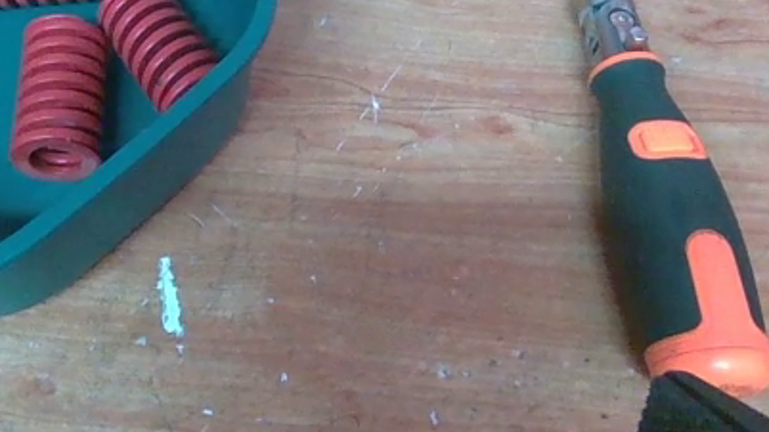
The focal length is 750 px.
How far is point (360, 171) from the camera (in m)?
0.269
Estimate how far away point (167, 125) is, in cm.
20.1
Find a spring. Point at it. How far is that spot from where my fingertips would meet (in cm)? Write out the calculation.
Where the fingertips would meet: at (299, 411), depth ≈ 9.6 cm
Spring: at (64, 96), depth ≈ 24.5 cm
Ahead = object depth - fingertip depth = 24.5 - 9.6 = 14.9 cm
Right of the fingertips ≈ -7.6 cm
Down from the fingertips ≈ -5.2 cm
Straight-line distance = sqrt(ahead^2 + right^2 + down^2) = sqrt(14.9^2 + (-7.6)^2 + (-5.2)^2) = 17.5 cm
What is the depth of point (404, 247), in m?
0.256
